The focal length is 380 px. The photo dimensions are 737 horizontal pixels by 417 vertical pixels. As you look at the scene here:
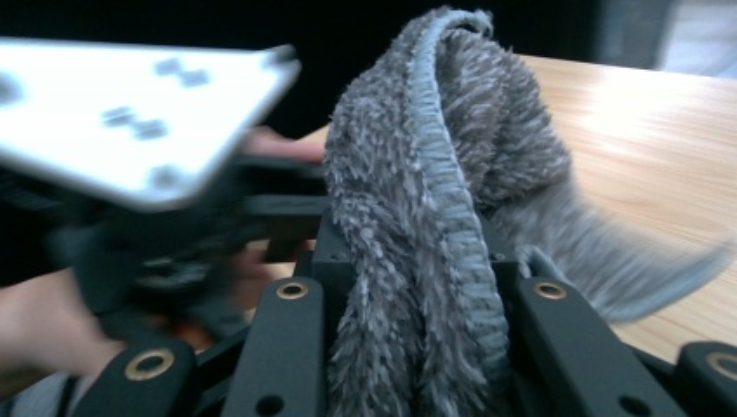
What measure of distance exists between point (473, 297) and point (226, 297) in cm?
9.0

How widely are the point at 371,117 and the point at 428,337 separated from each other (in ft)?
0.165

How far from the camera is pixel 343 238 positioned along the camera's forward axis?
0.086 m

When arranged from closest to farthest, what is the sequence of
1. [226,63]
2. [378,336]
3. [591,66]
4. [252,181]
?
[378,336]
[226,63]
[252,181]
[591,66]

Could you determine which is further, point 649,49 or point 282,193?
point 649,49

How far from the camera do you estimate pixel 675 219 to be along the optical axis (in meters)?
0.272

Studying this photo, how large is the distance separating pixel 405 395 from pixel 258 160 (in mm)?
117

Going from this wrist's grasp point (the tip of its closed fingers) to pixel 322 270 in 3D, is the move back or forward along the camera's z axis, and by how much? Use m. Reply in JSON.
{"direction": "back", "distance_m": 0.034}

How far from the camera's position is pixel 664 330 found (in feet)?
0.696

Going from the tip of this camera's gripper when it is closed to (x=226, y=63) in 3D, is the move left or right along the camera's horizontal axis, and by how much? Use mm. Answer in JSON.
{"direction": "left", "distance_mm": 47}

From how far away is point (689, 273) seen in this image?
235 millimetres

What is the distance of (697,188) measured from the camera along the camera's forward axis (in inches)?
11.42

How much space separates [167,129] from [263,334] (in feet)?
0.183

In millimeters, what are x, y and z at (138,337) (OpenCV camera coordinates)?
(-68, 38, 111)

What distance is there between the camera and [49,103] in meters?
0.081

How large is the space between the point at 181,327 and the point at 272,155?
3.03 inches

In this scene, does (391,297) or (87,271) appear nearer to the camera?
(391,297)

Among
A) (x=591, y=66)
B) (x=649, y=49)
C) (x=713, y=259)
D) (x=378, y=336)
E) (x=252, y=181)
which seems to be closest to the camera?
(x=378, y=336)

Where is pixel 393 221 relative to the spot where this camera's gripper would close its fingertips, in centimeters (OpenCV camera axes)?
(-0.3, -0.4, -3.3)

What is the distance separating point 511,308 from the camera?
0.074 m

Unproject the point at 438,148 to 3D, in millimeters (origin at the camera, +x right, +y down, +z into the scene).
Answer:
(15, -12, 78)

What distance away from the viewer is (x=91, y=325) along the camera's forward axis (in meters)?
0.109

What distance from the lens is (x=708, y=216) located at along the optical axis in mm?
267

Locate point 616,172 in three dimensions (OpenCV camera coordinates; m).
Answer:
(0.215, -0.030, 0.324)

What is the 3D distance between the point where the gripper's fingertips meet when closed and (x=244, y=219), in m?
0.064

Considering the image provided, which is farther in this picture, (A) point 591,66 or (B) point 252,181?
(A) point 591,66

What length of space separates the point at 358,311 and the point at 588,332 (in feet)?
0.129
